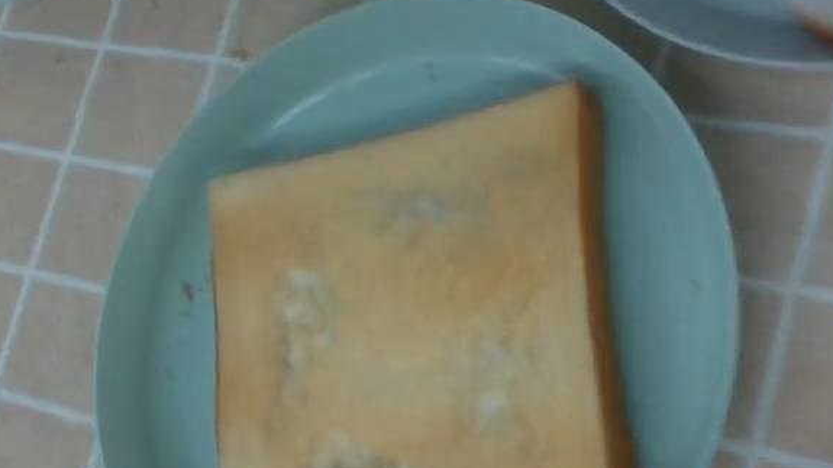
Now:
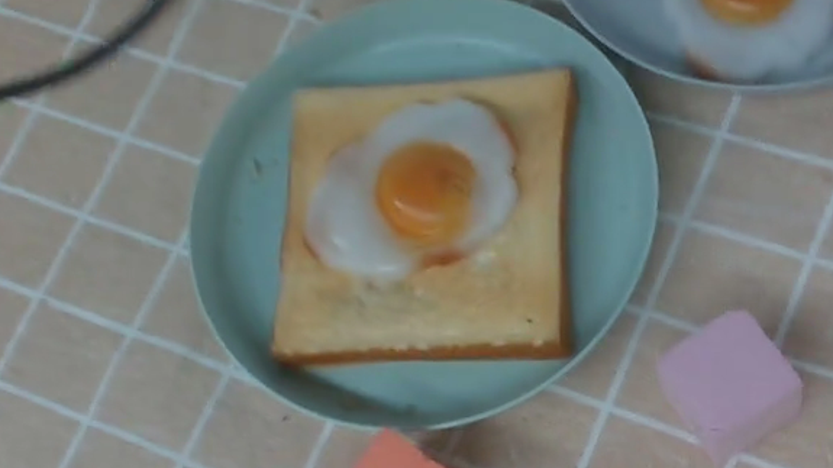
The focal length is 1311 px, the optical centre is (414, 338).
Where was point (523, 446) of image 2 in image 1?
out of view
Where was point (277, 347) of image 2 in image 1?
out of view
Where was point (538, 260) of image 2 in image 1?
[568, 401]
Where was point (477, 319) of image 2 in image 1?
out of view
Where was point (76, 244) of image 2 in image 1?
out of view
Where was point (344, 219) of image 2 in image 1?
[289, 371]
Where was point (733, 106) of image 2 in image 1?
out of view
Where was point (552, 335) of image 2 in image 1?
out of view
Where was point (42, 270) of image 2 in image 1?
out of view
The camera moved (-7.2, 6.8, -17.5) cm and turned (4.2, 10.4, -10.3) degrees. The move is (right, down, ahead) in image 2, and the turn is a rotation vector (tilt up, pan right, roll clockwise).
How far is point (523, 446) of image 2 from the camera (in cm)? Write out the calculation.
In image 1: out of view, so can't triangulate
Estimated depth ~ 48.5 cm
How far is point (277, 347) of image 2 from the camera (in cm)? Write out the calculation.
In image 1: out of view, so can't triangulate
Estimated depth ~ 50.3 cm
